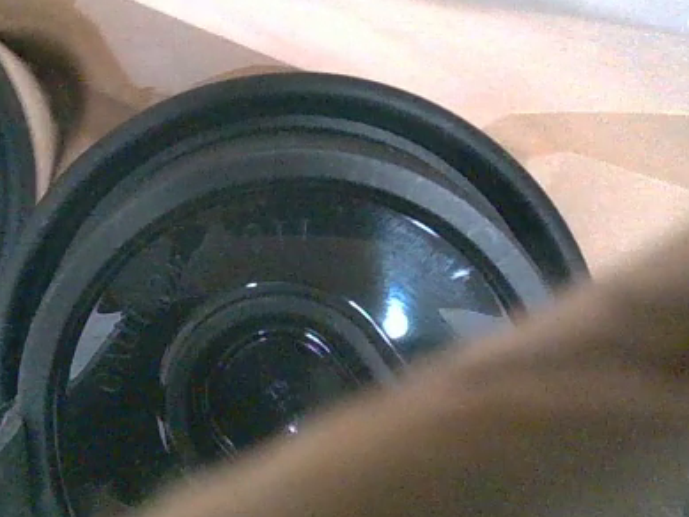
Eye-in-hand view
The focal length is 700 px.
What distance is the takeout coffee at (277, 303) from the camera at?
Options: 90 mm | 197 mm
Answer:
90 mm
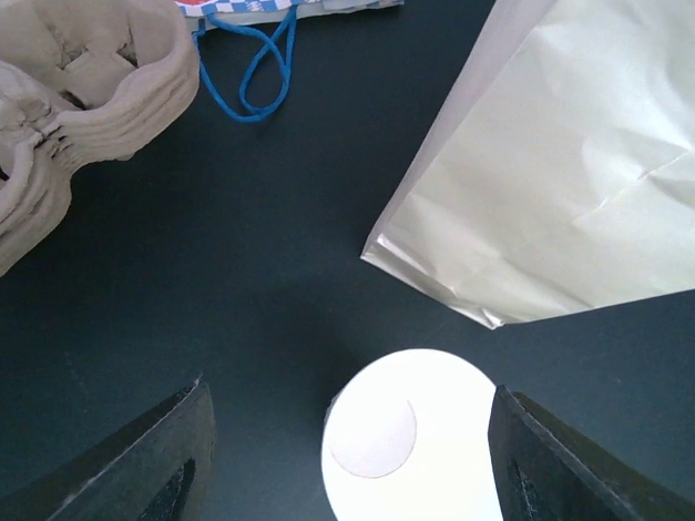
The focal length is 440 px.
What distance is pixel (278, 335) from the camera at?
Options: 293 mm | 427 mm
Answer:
293 mm
